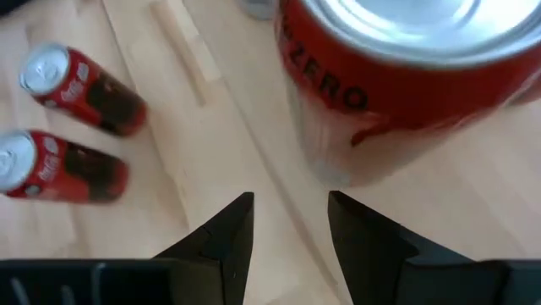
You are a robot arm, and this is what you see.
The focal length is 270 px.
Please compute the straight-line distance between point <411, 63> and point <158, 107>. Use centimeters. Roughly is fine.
36 cm

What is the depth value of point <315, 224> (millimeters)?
161 mm

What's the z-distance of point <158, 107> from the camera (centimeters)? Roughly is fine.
37 cm

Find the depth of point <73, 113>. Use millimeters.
279 mm

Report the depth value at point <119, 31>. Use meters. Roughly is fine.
0.42 m

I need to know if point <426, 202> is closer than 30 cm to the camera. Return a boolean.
true

